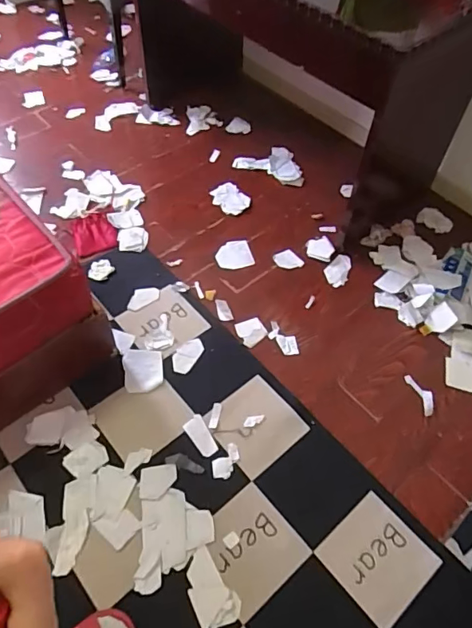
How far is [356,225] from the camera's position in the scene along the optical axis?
66.43 inches

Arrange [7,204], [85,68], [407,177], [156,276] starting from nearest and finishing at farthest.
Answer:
1. [7,204]
2. [156,276]
3. [407,177]
4. [85,68]

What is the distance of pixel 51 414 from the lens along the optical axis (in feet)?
4.325

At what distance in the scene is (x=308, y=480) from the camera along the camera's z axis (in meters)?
1.256

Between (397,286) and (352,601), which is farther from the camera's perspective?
(397,286)

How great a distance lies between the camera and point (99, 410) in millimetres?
1340

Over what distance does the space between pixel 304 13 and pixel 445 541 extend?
1.388 m

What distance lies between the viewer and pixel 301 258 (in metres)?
1.668

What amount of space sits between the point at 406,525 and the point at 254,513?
14.50 inches

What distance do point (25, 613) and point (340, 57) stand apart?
1361 mm

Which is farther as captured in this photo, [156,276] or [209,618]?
[156,276]

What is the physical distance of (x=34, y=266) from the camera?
3.625ft

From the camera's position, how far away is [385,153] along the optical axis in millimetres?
1587

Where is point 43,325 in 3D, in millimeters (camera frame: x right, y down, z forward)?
(-428, 24, 1099)

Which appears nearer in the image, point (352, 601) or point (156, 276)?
point (352, 601)

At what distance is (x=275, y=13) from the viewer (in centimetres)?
136.5

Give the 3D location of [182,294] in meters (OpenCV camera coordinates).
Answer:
(-0.171, -0.064, 1.565)

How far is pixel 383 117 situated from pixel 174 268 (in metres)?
0.785

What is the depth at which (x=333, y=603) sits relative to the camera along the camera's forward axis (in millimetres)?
1104

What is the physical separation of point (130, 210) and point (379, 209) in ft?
2.932

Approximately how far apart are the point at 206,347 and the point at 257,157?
0.887 meters

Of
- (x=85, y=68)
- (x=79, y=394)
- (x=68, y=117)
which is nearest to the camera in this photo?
(x=79, y=394)

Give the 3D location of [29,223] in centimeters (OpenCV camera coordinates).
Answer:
(-48.7, -21.6, 116.1)
